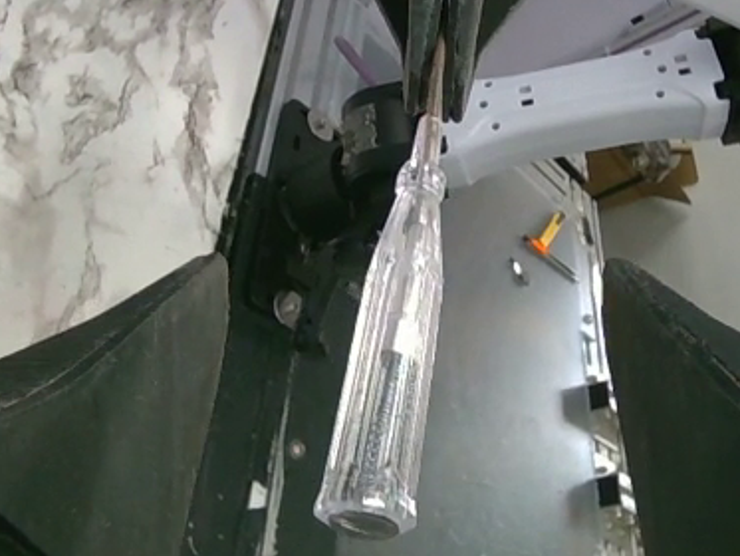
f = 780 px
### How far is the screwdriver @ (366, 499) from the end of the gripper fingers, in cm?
approx. 5.0 centimeters

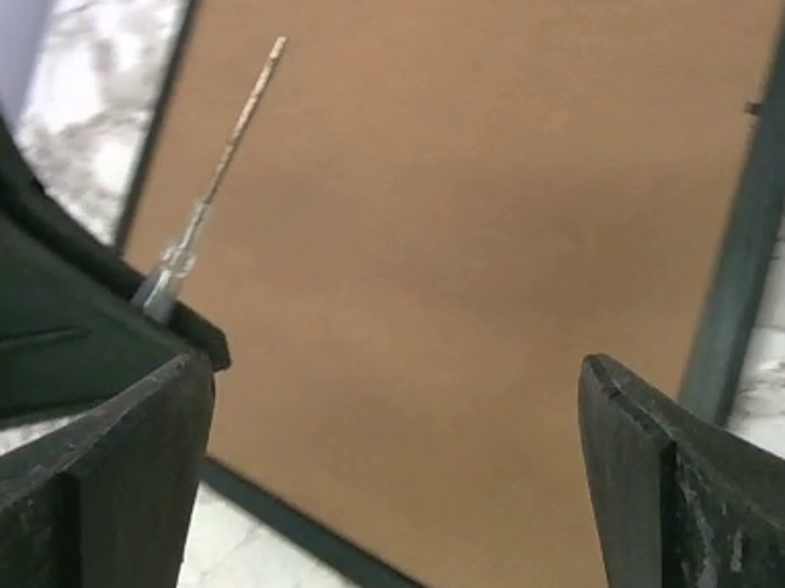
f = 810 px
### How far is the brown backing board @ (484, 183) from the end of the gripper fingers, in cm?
approx. 23.5 centimeters

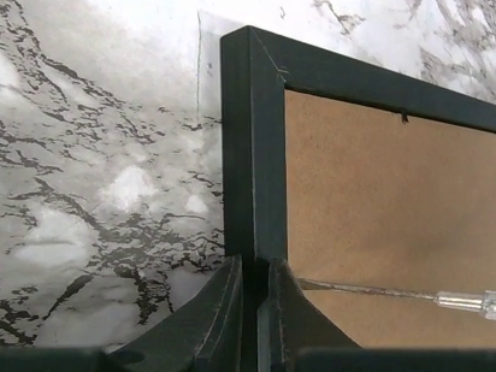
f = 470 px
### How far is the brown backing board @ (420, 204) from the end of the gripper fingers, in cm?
approx. 11.1 centimeters

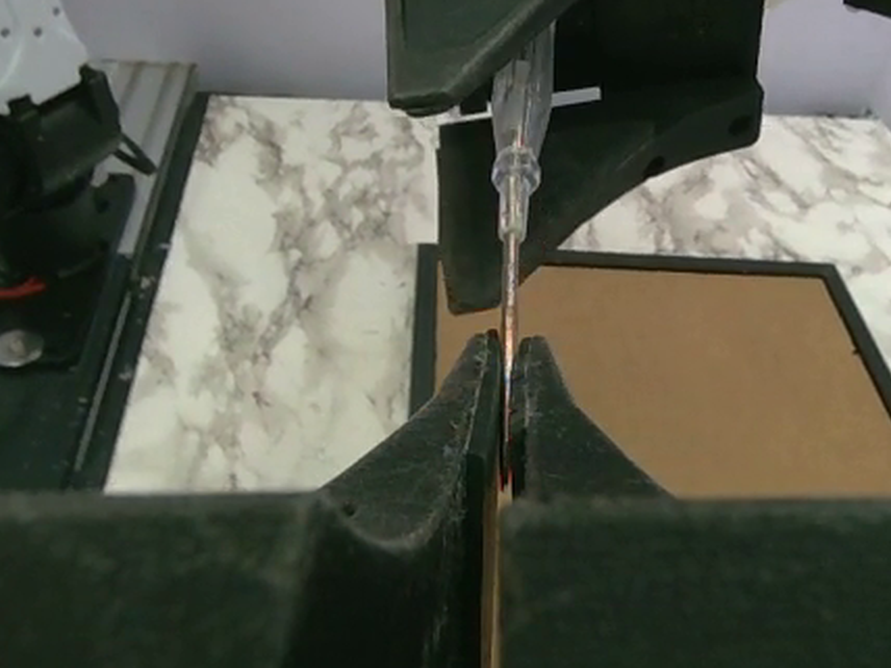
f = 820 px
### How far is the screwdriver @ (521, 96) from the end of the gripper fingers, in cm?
approx. 6.0 centimeters

